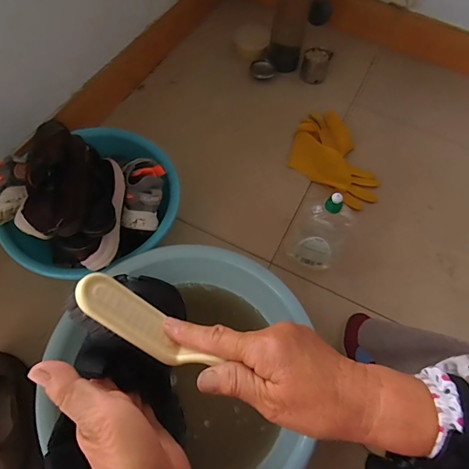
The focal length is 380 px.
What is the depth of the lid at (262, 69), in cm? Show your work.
Edge pixels: (249, 69), (275, 69)
True size ≈ 8.2 cm
Size in pixels = 275 - 249 = 26 px
Depth = focal length · true size / size in pixels = 380 · 8.2 / 26 = 119.8 cm
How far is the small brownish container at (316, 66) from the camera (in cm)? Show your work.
Edge pixels: (320, 47), (308, 83)
True size ≈ 11.9 cm
Size in pixels = √((320 - 308)² + (83 - 47)²) = 38 px
Depth = focal length · true size / size in pixels = 380 · 11.9 / 38 = 119.0 cm
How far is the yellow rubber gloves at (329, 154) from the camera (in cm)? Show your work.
Edge pixels: (296, 130), (378, 186)
True size ≈ 27.4 cm
Size in pixels = √((378 - 296)² + (186 - 130)²) = 99 px
Depth = focal length · true size / size in pixels = 380 · 27.4 / 99 = 105.2 cm
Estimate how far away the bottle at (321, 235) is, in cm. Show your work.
Edge pixels: (341, 194), (301, 264)
True size ≈ 16.8 cm
Size in pixels = √((341 - 301)² + (264 - 194)²) = 81 px
Depth = focal length · true size / size in pixels = 380 · 16.8 / 81 = 78.8 cm
